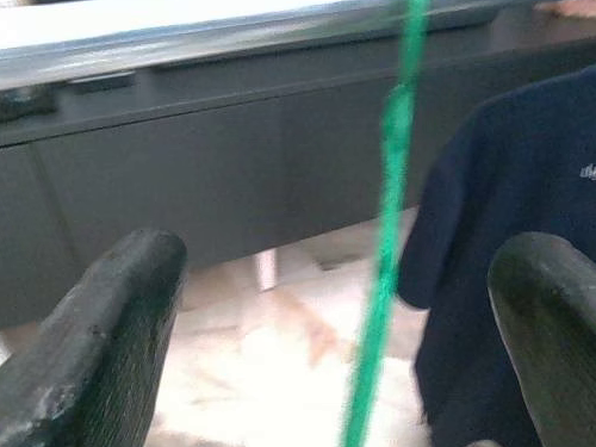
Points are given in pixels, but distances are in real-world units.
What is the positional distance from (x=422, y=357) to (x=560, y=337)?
654mm

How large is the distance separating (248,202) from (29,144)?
1.166 ft

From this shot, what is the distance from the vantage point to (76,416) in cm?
5.7

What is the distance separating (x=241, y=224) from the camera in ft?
2.91

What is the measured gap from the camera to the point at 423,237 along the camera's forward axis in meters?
0.53

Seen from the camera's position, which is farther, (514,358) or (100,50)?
(100,50)

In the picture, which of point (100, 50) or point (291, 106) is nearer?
point (100, 50)

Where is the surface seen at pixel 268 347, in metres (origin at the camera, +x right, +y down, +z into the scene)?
(-0.062, 0.263, 1.003)

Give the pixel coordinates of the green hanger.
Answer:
(387, 227)

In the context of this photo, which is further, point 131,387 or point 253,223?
point 253,223

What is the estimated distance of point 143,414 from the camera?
0.07 metres

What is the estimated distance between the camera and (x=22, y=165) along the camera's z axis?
2.156 ft

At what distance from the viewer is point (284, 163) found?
851 mm

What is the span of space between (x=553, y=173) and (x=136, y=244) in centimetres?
44.4

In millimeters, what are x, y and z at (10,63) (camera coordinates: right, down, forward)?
(-85, -47, 142)

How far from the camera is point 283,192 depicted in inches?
34.88

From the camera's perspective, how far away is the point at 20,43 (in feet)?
0.46
